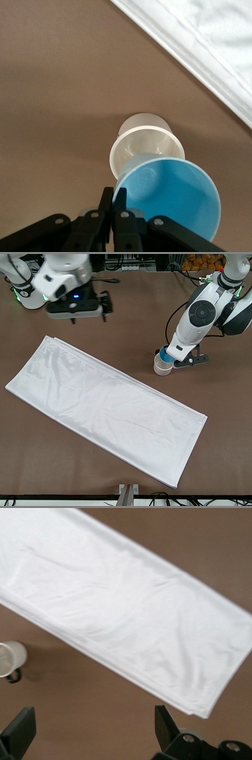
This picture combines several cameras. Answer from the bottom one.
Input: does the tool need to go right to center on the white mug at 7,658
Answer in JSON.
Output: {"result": false}
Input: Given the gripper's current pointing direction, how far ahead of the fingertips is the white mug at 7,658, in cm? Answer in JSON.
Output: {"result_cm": 36.3}
